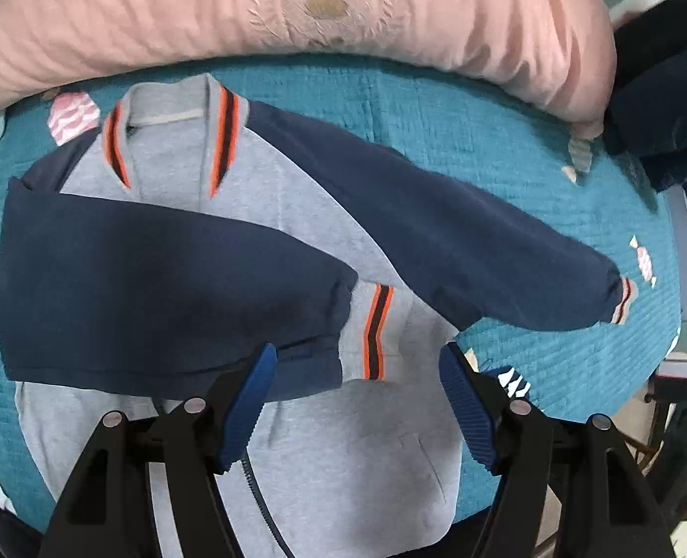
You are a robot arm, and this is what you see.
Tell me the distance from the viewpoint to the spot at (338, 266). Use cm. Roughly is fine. 25
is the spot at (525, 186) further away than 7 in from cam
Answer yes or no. Yes.
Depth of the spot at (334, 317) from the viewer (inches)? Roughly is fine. 10
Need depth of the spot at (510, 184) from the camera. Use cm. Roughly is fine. 34
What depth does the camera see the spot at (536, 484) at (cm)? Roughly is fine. 5
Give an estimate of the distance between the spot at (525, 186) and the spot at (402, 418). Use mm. 329
